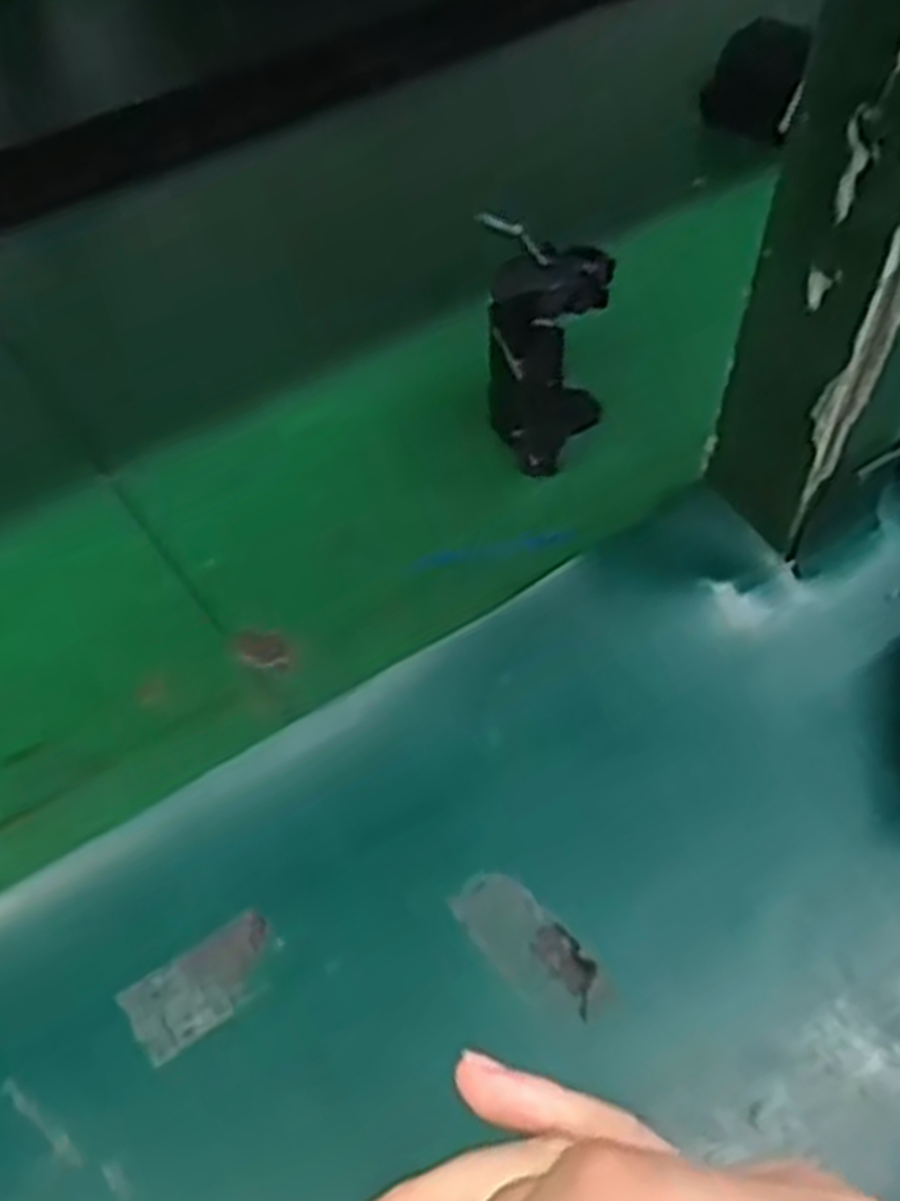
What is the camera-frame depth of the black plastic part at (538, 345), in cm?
43.3
